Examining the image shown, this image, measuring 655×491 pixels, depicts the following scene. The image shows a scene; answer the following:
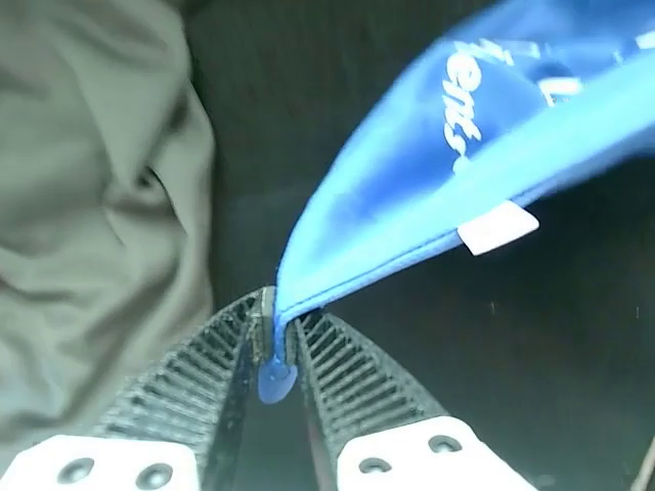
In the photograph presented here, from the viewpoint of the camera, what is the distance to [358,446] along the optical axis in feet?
0.25

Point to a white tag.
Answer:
(498,228)

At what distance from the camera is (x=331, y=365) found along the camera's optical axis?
0.10m

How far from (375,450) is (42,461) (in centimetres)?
5.1

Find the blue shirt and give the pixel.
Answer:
(430, 195)

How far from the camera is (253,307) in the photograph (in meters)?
0.13

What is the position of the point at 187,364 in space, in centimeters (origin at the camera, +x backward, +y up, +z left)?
(-9.8, -2.6, 3.0)

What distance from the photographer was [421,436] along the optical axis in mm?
79

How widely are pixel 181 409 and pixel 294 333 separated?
0.137ft

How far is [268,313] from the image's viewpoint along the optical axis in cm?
12.9

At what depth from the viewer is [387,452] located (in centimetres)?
7.6

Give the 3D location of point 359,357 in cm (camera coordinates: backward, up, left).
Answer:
(-10.4, -2.6, -0.7)

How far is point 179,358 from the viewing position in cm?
10.0

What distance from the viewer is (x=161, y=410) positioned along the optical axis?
86 mm

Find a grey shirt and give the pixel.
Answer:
[93,205]

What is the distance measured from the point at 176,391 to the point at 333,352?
0.04m
